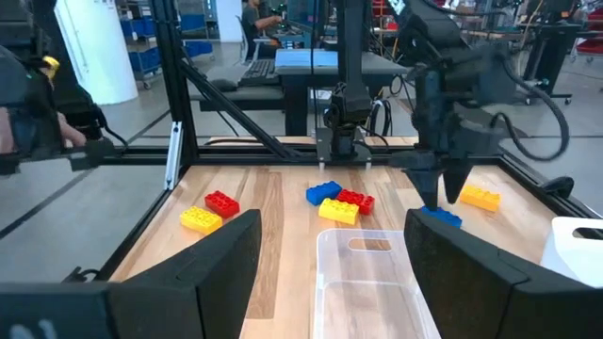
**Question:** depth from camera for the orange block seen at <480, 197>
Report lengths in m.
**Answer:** 0.563 metres

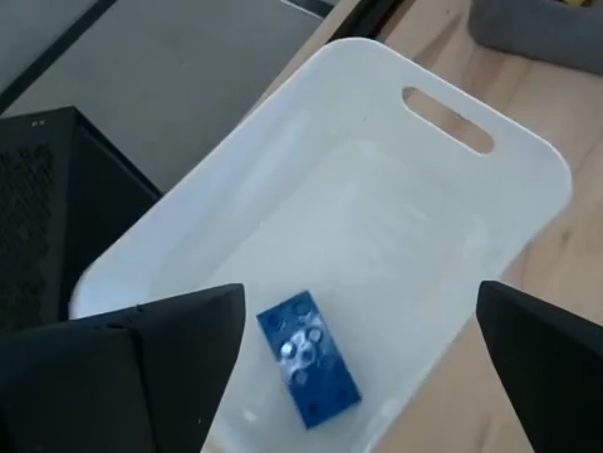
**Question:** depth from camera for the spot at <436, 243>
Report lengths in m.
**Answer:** 0.243 metres

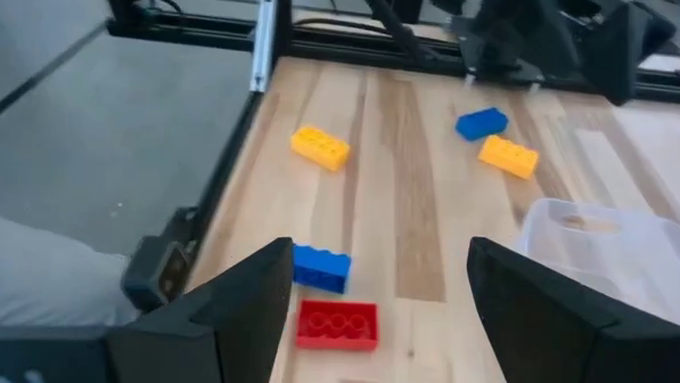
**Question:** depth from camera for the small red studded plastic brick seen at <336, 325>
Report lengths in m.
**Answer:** 0.290 metres

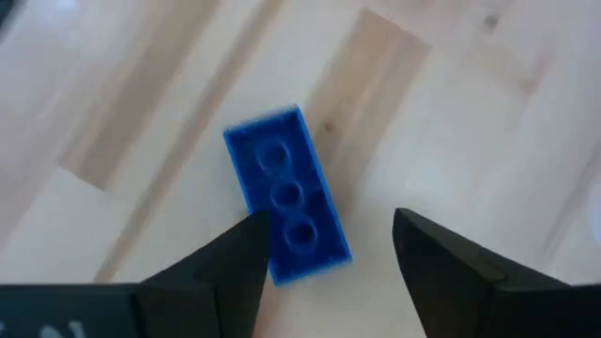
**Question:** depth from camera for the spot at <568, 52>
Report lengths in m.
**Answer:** 0.144 metres

